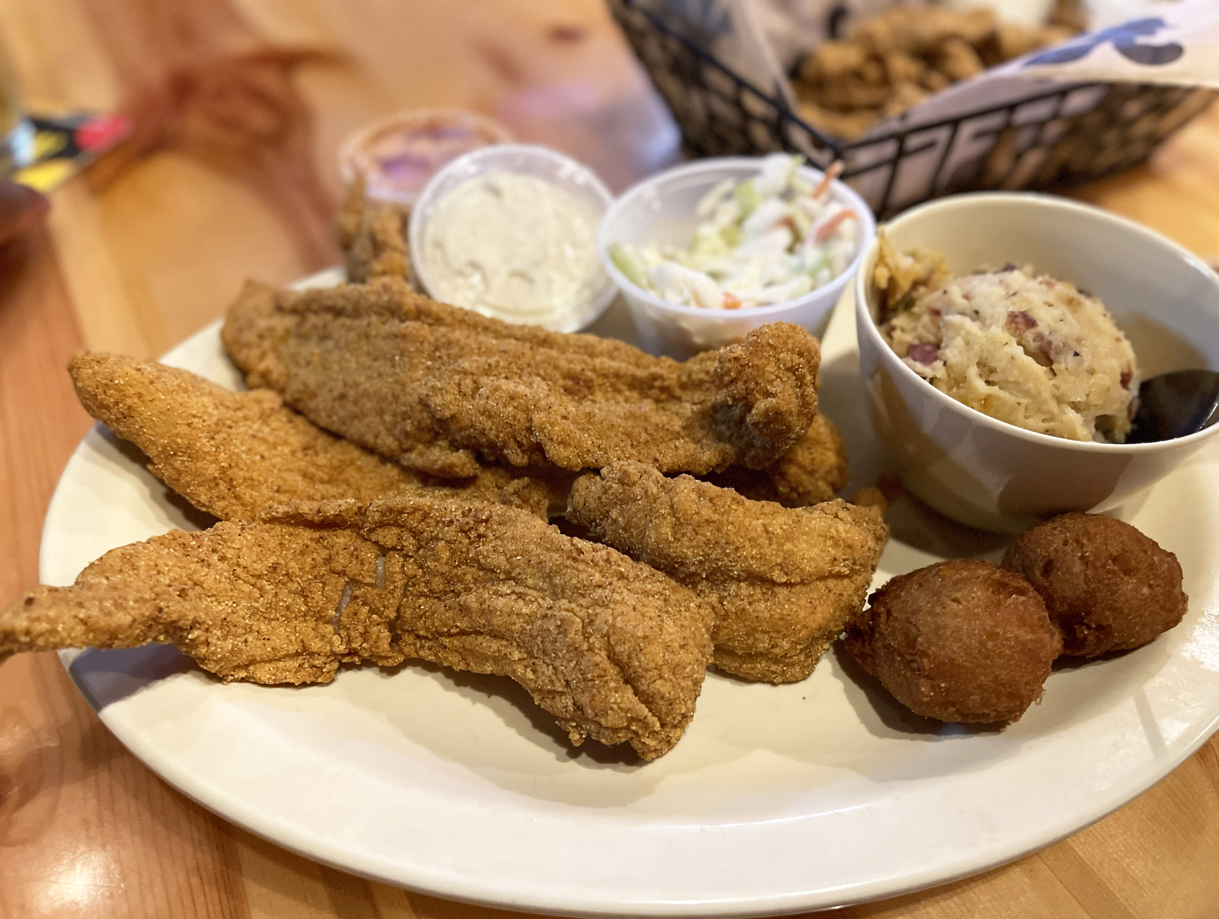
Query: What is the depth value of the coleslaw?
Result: ~0.336 metres
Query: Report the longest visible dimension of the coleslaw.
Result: ~0.068 metres
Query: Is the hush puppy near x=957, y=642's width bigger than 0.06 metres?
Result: No
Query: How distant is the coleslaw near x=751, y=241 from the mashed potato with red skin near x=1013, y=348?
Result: ~0.097 metres
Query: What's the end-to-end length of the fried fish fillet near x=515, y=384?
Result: ~0.148 metres
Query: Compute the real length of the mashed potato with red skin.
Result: ~0.070 metres
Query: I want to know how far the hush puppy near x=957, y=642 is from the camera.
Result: ~0.240 metres
